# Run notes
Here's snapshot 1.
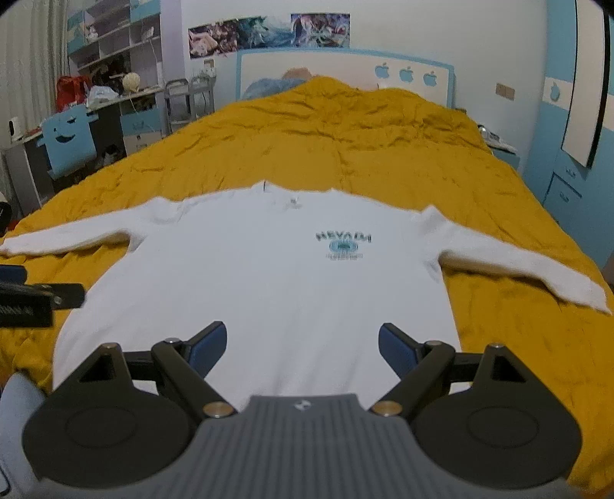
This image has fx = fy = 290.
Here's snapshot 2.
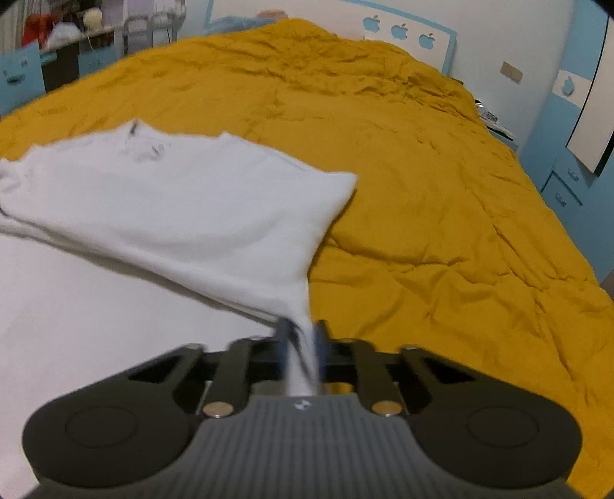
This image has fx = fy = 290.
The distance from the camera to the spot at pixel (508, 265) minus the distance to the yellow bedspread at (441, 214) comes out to -4 cm.
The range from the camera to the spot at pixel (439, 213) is 32 cm.
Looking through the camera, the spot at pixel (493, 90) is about 137 cm away.
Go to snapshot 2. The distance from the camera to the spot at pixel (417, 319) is 21 cm.
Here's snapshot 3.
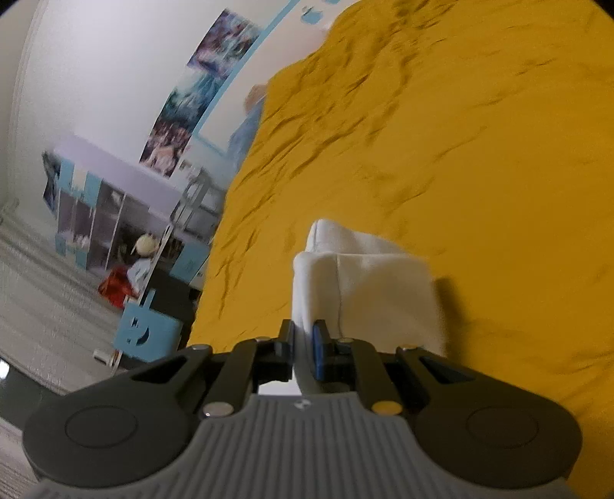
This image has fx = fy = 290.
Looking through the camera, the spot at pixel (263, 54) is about 133 cm away.
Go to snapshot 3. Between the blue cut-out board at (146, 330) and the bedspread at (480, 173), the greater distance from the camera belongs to the blue cut-out board.
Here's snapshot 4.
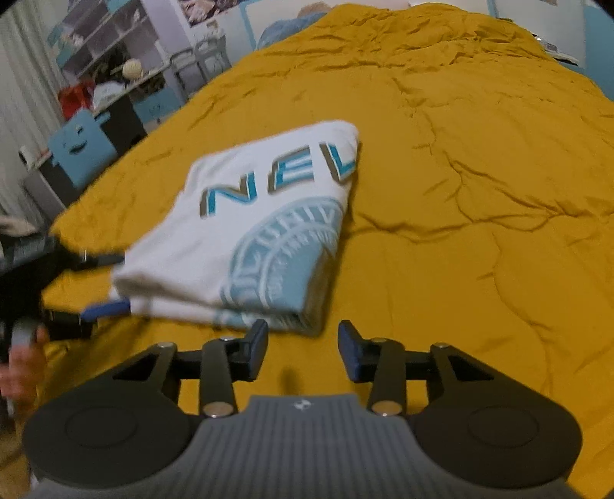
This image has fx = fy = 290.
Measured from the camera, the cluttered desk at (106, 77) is 181 cm away.
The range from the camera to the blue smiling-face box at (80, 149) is 132 cm.
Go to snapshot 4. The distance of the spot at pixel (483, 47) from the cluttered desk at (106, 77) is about 293 cm.
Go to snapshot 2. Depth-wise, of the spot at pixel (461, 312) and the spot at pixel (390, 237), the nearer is the spot at pixel (461, 312).
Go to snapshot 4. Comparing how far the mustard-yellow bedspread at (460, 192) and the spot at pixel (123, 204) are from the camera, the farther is the spot at pixel (123, 204).
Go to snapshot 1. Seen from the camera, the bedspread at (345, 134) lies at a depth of 117 cm.
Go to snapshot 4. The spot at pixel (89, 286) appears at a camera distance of 35 cm.
